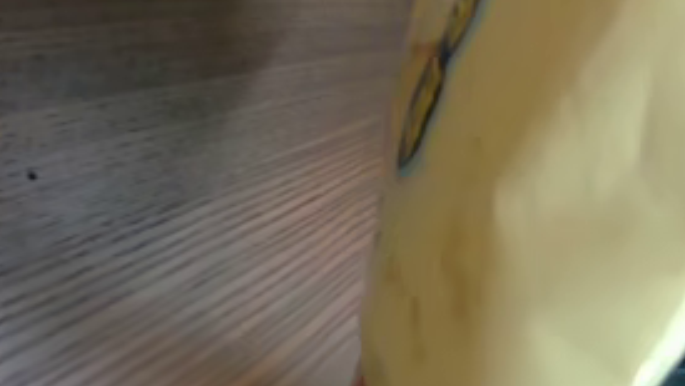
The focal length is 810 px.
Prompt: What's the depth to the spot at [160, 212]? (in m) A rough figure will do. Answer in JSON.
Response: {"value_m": 0.26}

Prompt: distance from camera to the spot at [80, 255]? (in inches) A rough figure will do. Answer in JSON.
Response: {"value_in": 9}

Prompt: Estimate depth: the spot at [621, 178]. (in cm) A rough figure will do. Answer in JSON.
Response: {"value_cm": 7}

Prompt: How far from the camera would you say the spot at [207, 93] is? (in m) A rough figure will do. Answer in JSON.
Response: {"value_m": 0.26}

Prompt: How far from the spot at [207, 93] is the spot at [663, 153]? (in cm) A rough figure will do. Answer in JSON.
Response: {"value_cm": 21}

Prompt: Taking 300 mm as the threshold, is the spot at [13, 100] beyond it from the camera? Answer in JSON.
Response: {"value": false}

